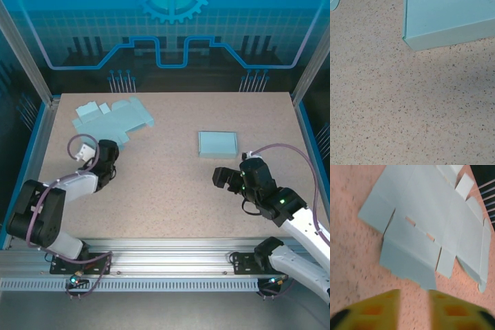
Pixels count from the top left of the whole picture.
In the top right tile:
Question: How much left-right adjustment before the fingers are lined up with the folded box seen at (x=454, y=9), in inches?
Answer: From here, 1.8 in to the right.

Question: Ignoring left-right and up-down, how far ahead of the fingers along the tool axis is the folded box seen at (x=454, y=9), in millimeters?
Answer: Roughly 232 mm.

